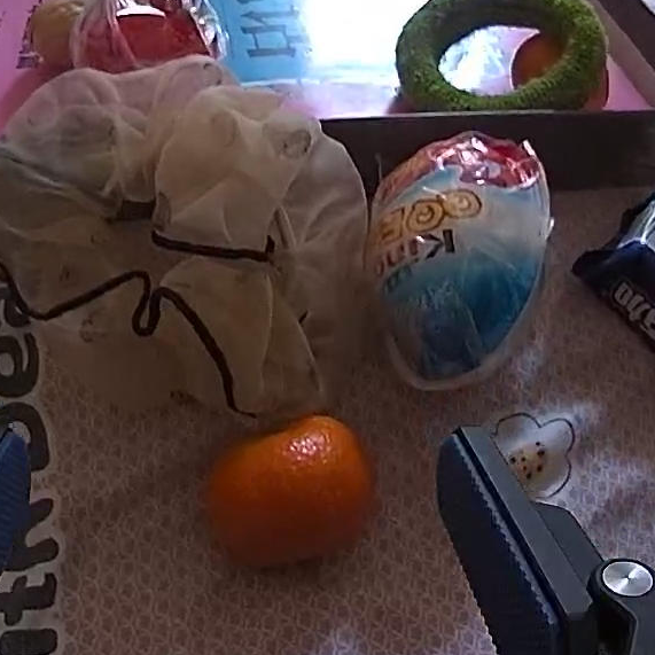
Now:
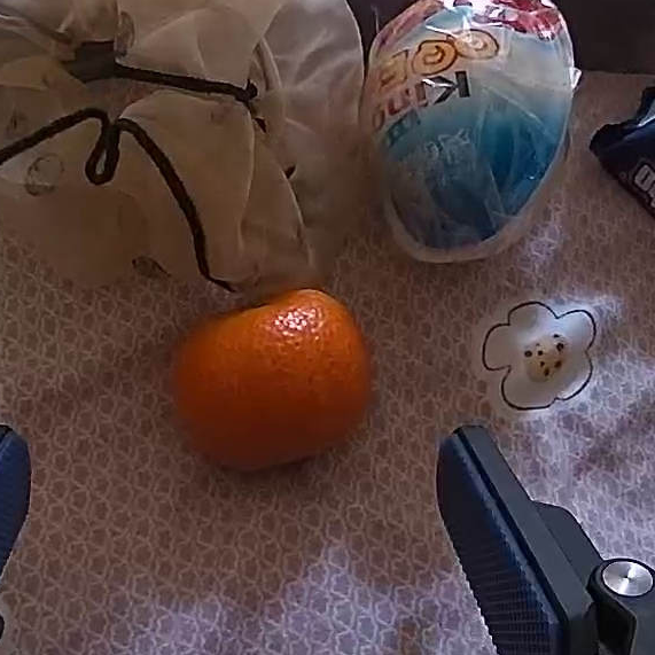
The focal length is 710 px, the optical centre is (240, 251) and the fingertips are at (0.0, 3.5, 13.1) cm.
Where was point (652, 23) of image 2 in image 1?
[636, 142]
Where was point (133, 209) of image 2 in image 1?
[171, 352]
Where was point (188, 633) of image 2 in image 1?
out of view
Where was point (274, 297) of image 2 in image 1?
[291, 422]
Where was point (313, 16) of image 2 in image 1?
[323, 182]
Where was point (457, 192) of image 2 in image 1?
[443, 334]
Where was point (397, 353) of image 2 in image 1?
[397, 464]
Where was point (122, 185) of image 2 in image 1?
[162, 336]
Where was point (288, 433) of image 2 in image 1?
[302, 532]
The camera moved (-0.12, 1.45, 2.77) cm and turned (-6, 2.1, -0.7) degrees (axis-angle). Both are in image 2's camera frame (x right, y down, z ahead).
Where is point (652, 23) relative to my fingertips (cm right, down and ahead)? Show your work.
In image 1: (636, 142)
Lens distortion: too large to triangulate
Estimated depth ≈ 19.5 cm
Right of the camera ≈ 13.5 cm
Down from the camera ≈ -7.5 cm
From the fingertips = (right, down, depth) - fingertips = (13.5, -7.5, 19.5) - (0.0, 3.5, 13.1) = (13.5, -11.0, 6.4) cm
Would the fingertips close on that exact spot? no
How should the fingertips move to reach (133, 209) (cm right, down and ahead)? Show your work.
In image 1: (171, 352)
Lens distortion: small
Corrected for the turn = (171, 352) rotated by (6, -2.1, 0.7) degrees = (145, 276)
Disparity in y = 276 - 209 = 67 px
Pixels from centre = 276 - 251 = 25 px
Depth = (focal length × move down - pixels from centre × move ahead) / disparity = (710 × 1.45 - 25 × 2.77) / 67 = (1029.5 - 69.25) / 67 = 960.25 / 67 = 14.3 cm
Right of the camera = (x - centre x) × depth / focal length = (133 - 240) × 14.3 / 710 = -2.2 cm
Down from the camera = (y - centre y) × depth / focal length = (209 - 251) × 14.3 / 710 = -0.8 cm
From the fingertips = (right, down, depth) - fingertips = (-2.2, -0.8, 14.3) - (0.0, 3.5, 13.1) = (-2.2, -4.3, 1.2) cm
Would the fingertips close on that exact spot? no
